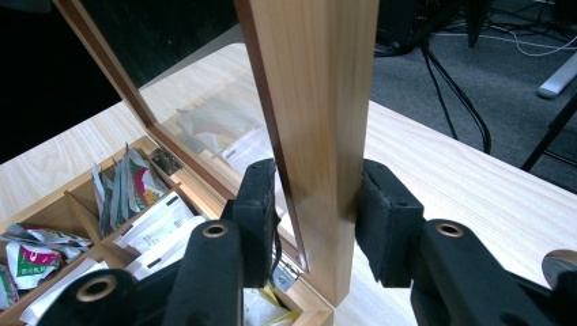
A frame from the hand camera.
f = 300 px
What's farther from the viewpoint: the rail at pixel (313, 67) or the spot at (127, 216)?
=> The spot at (127, 216)
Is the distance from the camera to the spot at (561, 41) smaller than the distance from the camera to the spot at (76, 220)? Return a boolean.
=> False
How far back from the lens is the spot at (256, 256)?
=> 7.2 centimetres
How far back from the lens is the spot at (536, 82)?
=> 134.0 centimetres
